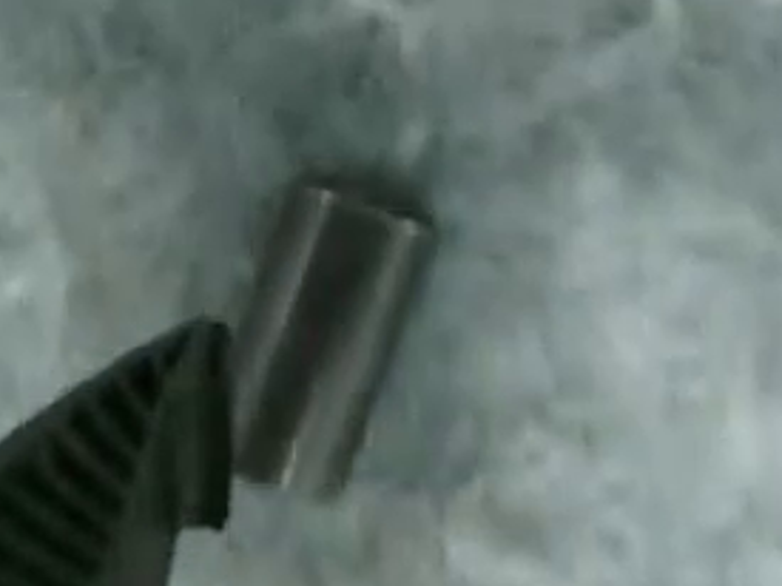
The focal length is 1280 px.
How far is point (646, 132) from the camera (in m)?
0.14
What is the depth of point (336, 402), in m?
0.14
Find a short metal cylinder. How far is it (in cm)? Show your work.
Position in the image: (334, 337)
Endpoints: (260, 485), (368, 200)
Apparent size = sqrt((368 - 260)^2 + (485 - 200)^2) = 305 px
Physical size: about 3.4 cm
Distance from the camera = focal length * physical size / apparent size = 1280 * 3.4 / 305 = 14.3 cm
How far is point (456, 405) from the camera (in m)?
0.15
